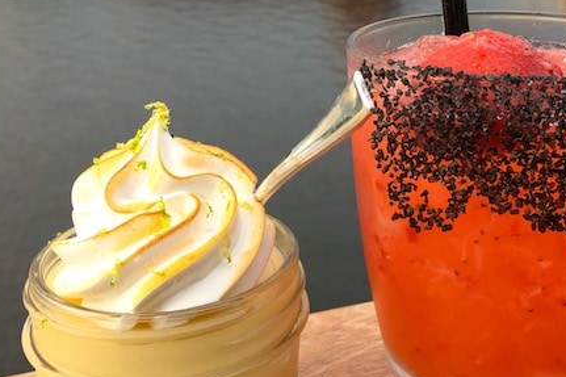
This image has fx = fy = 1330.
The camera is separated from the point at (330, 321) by 43.1 cm.
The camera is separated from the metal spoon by 34.0 cm.
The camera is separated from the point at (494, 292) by 33.8 cm.
